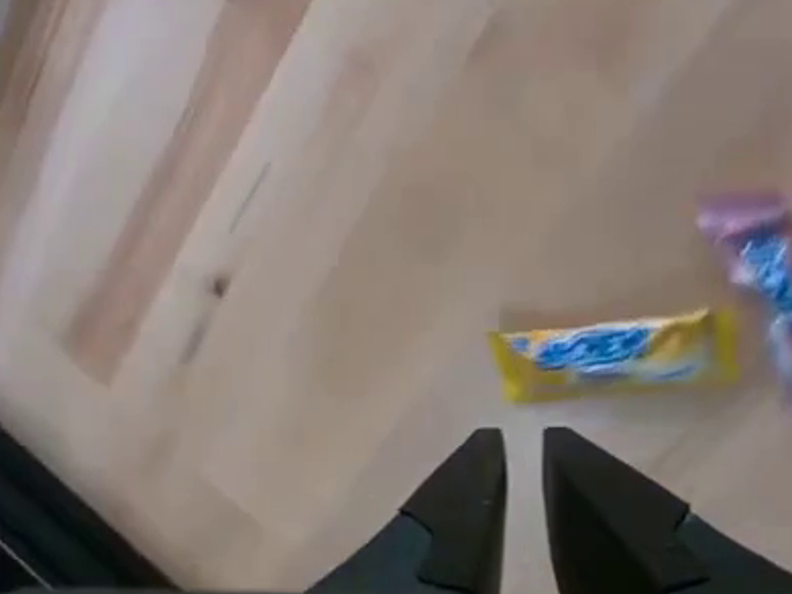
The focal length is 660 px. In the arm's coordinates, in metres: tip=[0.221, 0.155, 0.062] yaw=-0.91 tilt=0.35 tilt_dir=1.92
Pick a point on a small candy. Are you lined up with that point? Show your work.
Small candy: at (666, 350)
Spot straight below the gripper: (599, 356)
Error right in the image ≈ 0.017 m
Error up in the image ≈ 0.002 m
Image right, in the arm's axes = (cos(yaw), sin(yaw)) = (cos(-0.91), sin(-0.91)) = (0.614, -0.790)
Image up, in the arm's axes = (-sin(yaw), cos(yaw)) = (0.790, 0.614)
Move = error right · image right + error up · image up = 0.017 · (0.614, -0.790) + 0.002 · (0.790, 0.614) = (0.012, -0.012) m
Goal = tip + move = (0.221, 0.155) + (0.012, -0.012) = (0.233, 0.143) m
Length of the move = √(0.012² + (-0.012)²) = 0.017 m
Lined up (within 0.02 m)? 0.017 < 0.02, so yes
